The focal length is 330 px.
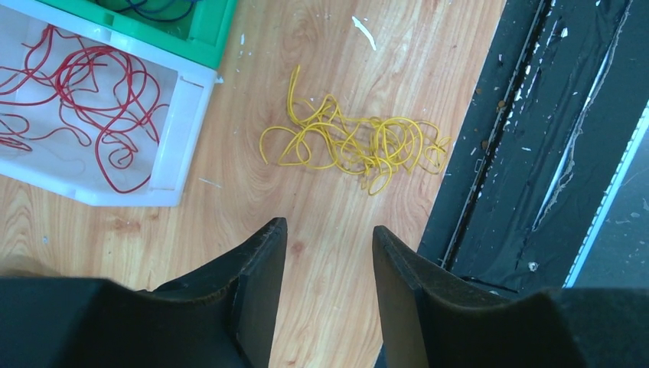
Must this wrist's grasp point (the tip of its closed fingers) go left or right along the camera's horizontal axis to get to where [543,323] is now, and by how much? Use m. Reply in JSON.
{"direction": "right", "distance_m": 0.024}

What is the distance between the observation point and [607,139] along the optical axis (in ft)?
1.00

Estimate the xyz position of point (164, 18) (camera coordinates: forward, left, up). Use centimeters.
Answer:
(27.8, 14.1, 14.3)

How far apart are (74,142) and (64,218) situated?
0.08 meters

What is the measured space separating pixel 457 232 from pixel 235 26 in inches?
11.29

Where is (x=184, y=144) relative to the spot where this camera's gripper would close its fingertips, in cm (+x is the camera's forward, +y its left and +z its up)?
(12.0, 11.9, 5.4)

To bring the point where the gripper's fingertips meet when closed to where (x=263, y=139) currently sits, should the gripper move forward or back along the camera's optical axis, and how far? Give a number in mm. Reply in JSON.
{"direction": "forward", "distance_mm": 155}

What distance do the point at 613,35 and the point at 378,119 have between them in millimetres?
218

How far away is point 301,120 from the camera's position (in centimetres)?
29.8

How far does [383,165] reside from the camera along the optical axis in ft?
1.02

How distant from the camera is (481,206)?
1.057 ft

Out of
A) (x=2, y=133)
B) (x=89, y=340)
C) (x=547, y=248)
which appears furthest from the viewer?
(x=547, y=248)

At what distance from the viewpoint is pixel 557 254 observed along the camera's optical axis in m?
0.33

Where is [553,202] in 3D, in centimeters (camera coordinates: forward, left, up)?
(31.6, -21.5, -1.4)

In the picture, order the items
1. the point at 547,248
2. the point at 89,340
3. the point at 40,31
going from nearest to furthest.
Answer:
the point at 89,340, the point at 40,31, the point at 547,248

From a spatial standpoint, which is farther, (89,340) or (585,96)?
(585,96)

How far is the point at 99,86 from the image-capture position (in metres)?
0.28

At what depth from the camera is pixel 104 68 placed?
28.1 cm

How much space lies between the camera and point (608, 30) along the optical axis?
288 millimetres

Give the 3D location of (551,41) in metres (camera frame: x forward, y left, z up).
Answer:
(0.292, -0.198, 0.130)

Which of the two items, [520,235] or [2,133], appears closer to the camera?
[2,133]

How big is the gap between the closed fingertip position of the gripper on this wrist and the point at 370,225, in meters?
0.18

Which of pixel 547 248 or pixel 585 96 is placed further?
pixel 547 248

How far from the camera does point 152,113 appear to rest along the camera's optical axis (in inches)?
11.52

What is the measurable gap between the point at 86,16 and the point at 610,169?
44.4cm

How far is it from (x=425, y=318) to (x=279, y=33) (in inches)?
11.02

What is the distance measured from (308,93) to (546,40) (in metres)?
0.22
